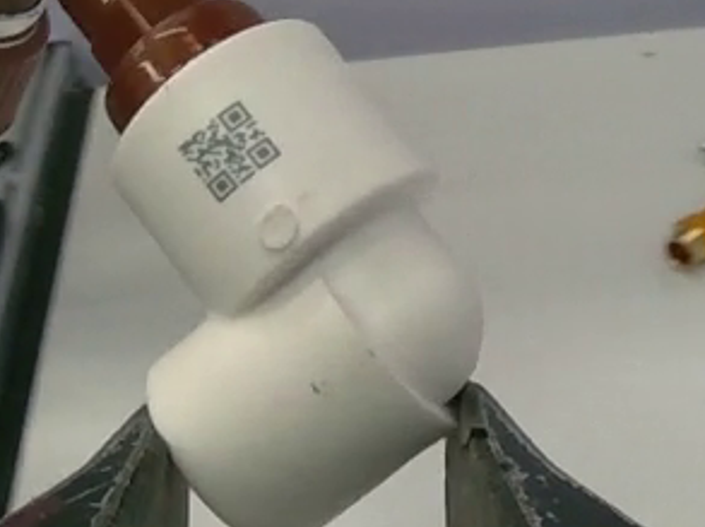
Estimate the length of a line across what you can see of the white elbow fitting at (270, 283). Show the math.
Actual size: about 5.0 cm
Edge pixels: (149, 375), (425, 166)
Size in pixels = sqrt((425 - 149)^2 + (375 - 166)^2) = 346 px
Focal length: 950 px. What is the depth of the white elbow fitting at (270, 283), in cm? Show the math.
Distance from the camera = focal length * actual size / size in pixels = 950 * 5.0 / 346 = 13.7 cm
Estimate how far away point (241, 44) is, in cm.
13.1
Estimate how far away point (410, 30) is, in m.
0.784
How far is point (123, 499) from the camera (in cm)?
10.2
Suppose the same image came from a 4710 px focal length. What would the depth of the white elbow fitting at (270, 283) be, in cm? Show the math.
Distance from the camera = focal length * actual size / size in pixels = 4710 * 5.0 / 346 = 68.1 cm
